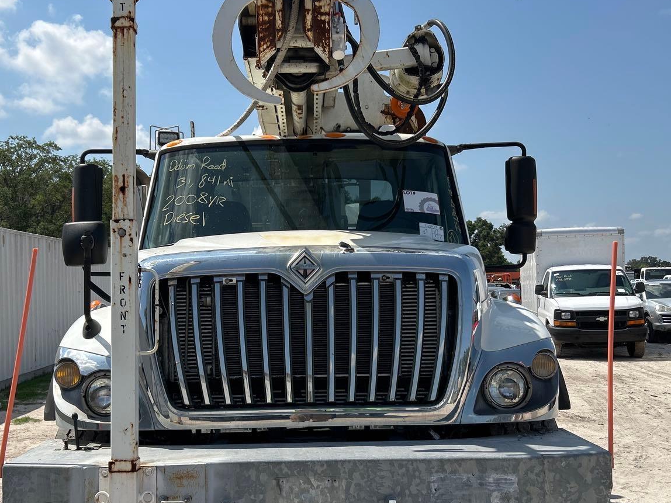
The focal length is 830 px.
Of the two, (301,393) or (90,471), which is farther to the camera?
(301,393)

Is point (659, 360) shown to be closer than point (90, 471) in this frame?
No

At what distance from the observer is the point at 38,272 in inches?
622

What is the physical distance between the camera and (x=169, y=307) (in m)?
3.63

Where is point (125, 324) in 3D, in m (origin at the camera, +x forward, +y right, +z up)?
(3.07, -0.78, -0.27)

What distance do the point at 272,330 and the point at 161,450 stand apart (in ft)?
2.30

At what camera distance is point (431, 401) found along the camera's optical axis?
3600mm

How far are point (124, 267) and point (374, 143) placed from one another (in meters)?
2.14

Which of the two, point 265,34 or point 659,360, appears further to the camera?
point 659,360

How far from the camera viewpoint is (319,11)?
4.10 meters

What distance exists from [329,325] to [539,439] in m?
1.00

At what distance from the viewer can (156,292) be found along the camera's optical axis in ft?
11.9

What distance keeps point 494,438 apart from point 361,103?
303 centimetres

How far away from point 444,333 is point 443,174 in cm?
159

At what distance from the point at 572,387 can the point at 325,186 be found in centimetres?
902

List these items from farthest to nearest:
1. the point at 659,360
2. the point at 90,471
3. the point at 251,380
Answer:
the point at 659,360
the point at 251,380
the point at 90,471

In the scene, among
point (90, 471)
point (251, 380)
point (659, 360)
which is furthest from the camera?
point (659, 360)

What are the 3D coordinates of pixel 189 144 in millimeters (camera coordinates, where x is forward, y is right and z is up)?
(4980, -872, 641)

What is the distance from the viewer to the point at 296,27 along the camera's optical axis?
408 centimetres

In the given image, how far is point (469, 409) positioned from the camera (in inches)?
141

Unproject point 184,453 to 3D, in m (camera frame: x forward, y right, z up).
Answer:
(3.21, -0.59, -0.79)

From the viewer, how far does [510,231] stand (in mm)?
5014

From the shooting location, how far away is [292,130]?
4968 millimetres
